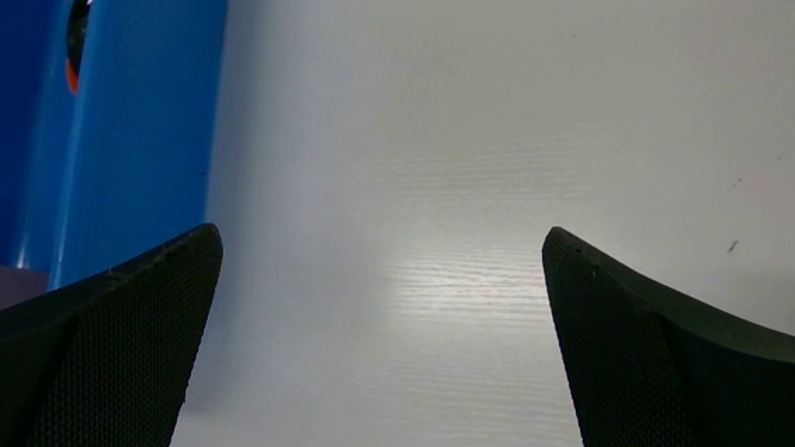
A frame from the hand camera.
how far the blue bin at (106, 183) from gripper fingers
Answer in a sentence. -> The distance separating the blue bin from the fingertips is 32.7cm.
